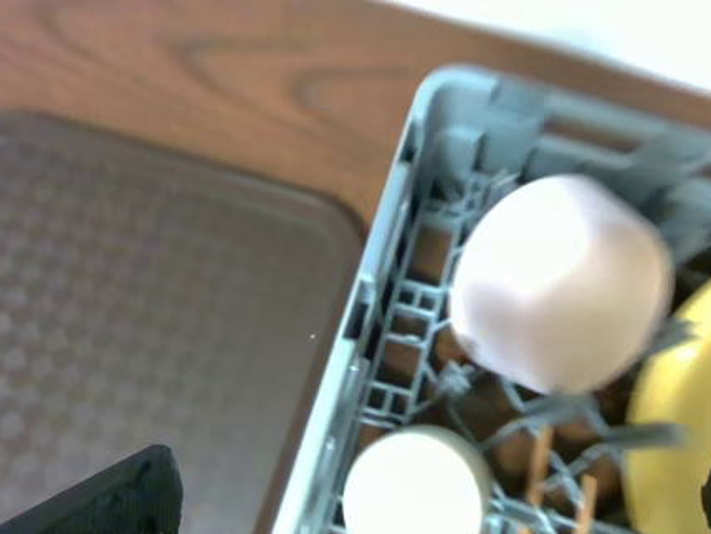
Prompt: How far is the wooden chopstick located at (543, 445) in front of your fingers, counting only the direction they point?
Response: 0.17 meters

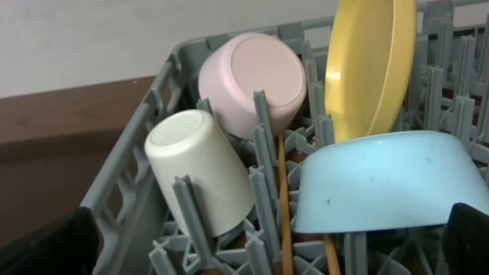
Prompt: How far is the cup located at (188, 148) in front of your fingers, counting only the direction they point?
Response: 0.14 meters

